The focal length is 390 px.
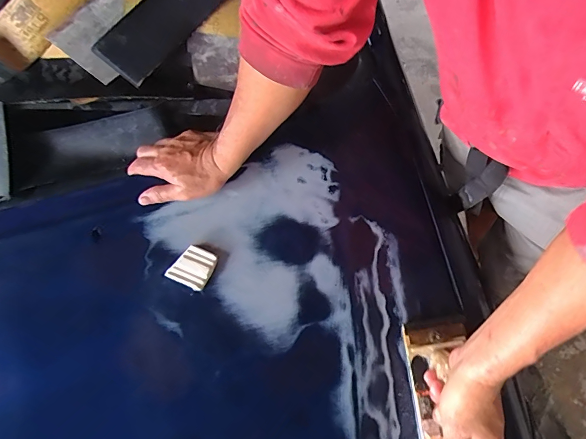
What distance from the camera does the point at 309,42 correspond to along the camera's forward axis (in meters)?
0.35

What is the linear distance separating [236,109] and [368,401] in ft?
1.32

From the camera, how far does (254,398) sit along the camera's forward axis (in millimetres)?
518

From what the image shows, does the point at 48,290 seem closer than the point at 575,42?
No

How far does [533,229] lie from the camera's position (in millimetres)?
576

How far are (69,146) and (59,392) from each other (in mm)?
346

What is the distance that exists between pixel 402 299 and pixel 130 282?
14.74 inches

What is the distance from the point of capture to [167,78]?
0.61 meters

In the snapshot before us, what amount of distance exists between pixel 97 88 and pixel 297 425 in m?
0.56

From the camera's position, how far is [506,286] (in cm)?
70.9

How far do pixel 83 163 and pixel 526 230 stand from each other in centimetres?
70.5

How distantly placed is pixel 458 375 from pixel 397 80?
0.48 m

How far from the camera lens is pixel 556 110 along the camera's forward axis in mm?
284

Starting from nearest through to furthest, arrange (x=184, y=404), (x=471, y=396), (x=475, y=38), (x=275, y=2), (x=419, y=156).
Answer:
(x=475, y=38)
(x=275, y=2)
(x=471, y=396)
(x=184, y=404)
(x=419, y=156)

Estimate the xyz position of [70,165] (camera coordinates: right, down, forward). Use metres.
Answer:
(-0.336, -0.085, 0.634)

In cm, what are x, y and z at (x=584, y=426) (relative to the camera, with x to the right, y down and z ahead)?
(123.2, 87.2, 155.9)

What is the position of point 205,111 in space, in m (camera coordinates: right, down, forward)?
(-0.131, -0.169, 0.608)

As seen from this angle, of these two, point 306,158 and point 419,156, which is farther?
point 419,156

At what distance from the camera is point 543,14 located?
0.20m

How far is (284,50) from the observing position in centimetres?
36.8

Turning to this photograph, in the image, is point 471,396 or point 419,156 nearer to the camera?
point 471,396

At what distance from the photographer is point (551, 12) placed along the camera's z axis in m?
0.20

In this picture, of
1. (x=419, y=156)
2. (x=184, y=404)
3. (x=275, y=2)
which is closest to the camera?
(x=275, y=2)
